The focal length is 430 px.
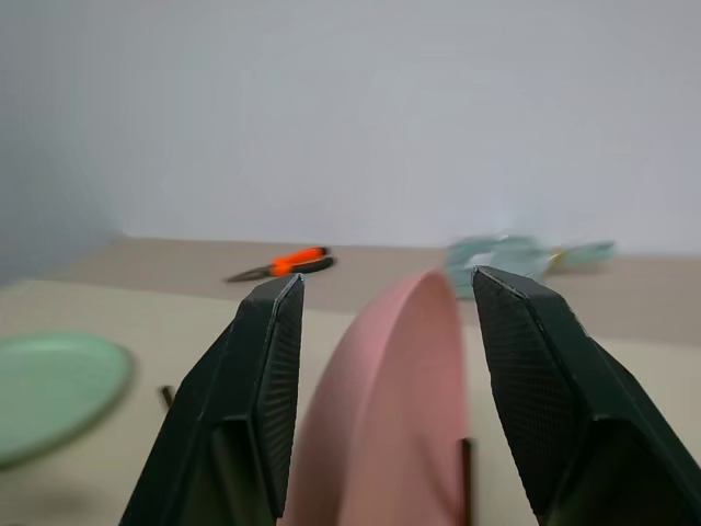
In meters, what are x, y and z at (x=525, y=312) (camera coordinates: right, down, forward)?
(0.031, 0.009, 0.073)

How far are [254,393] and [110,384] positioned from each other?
451mm

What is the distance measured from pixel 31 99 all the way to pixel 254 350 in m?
1.053

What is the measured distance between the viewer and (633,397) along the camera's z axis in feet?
0.200

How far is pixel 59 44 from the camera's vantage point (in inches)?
31.28

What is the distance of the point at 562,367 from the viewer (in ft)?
0.206

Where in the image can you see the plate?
(385, 406)

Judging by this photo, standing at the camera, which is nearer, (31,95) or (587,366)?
(587,366)

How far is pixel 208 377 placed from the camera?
0.210ft

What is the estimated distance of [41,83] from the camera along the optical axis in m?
0.833

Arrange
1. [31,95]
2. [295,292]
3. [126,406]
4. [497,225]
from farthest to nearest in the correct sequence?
[31,95] > [497,225] > [126,406] > [295,292]

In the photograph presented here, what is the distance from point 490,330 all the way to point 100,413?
420 millimetres

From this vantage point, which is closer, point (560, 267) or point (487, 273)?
point (487, 273)

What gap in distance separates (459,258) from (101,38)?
29.03 inches

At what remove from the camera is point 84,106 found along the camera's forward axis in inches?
32.24

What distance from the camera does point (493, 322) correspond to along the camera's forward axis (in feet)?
0.292

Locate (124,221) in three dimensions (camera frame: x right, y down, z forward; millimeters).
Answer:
(-455, -84, 889)

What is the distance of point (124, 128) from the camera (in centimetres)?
80.6
